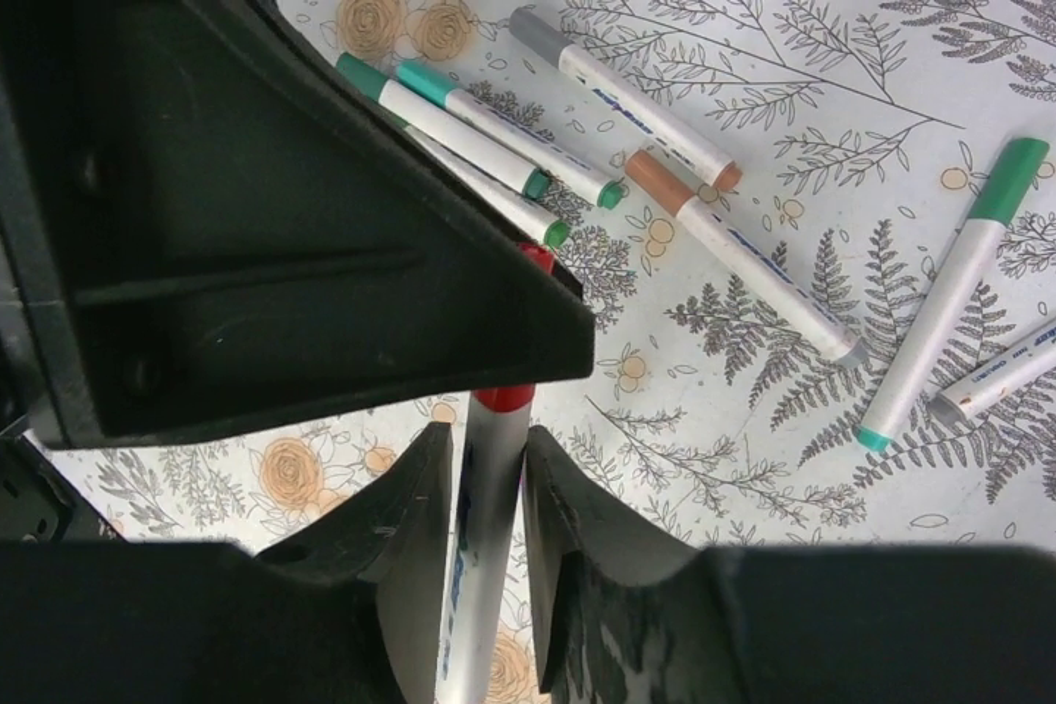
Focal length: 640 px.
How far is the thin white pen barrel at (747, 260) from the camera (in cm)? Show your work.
Physical size ≈ 8.6 cm
Opposite edges: (687, 204), (848, 354)
Apparent size = √((848 - 687)² + (354 - 204)²) = 220 px
Depth = focal length × physical size / apparent size = 640 × 8.6 / 220 = 25.0 cm
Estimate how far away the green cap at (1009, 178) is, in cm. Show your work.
Physical size ≈ 3.0 cm
Opposite edges: (989, 219), (1031, 138)
Apparent size = √((1031 - 989)² + (219 - 138)²) = 91 px
Depth = focal length × physical size / apparent size = 640 × 3.0 / 91 = 21.1 cm
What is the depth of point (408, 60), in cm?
29.9
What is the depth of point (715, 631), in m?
0.03
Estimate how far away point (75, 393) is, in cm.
8.7
